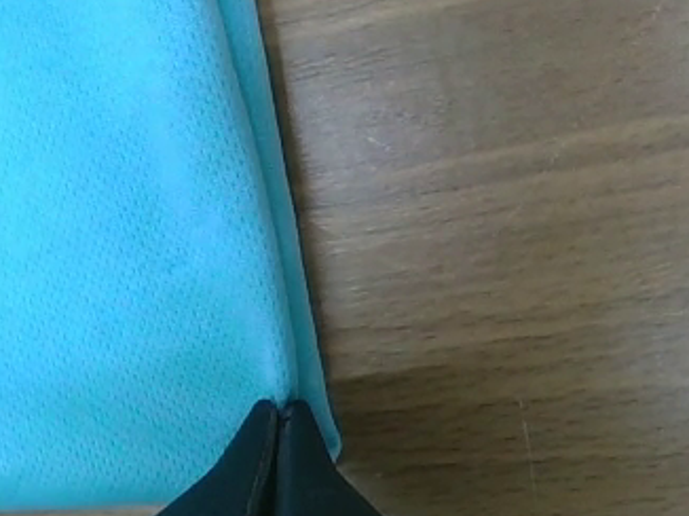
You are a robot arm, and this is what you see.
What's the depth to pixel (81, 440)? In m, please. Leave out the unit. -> 0.161
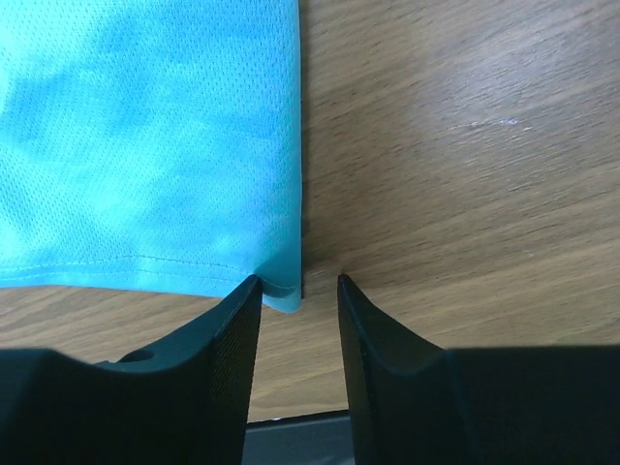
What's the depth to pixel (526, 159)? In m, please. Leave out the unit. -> 0.113
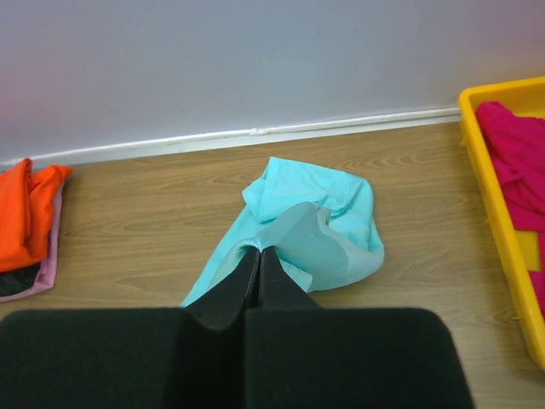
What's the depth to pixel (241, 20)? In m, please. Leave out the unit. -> 0.408
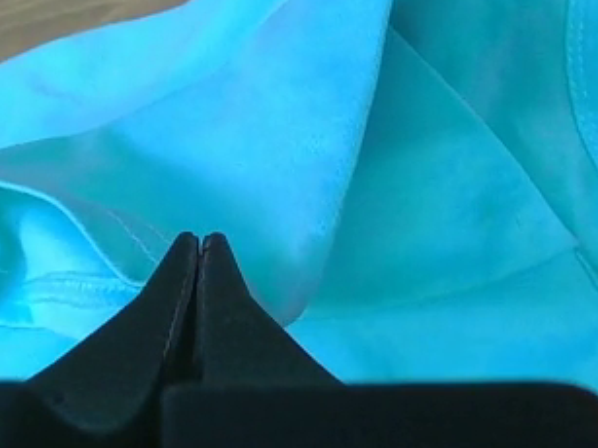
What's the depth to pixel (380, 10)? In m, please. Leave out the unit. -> 0.232
